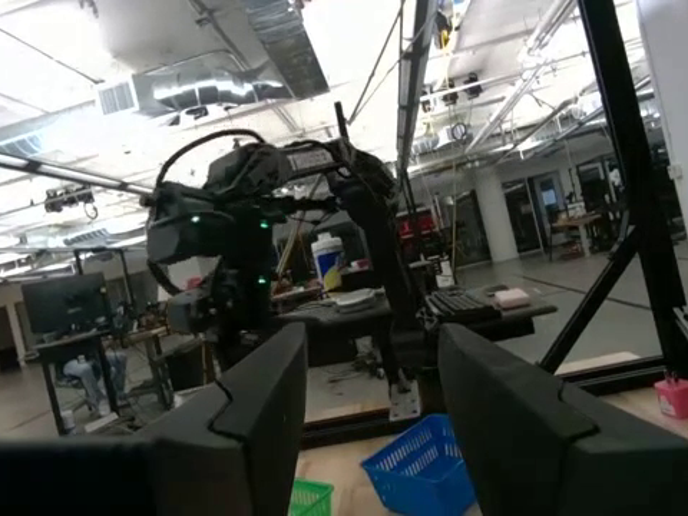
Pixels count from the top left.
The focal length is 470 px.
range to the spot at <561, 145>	449.4 centimeters.
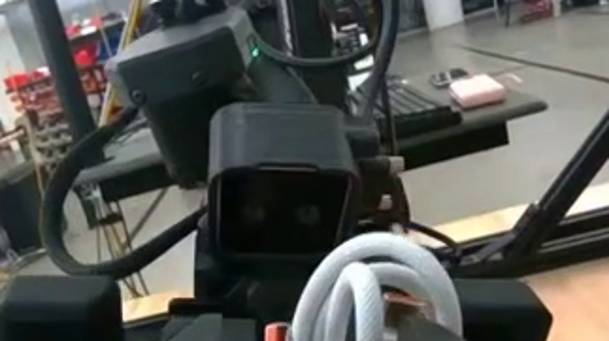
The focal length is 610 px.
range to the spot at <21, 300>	18.3 centimeters.
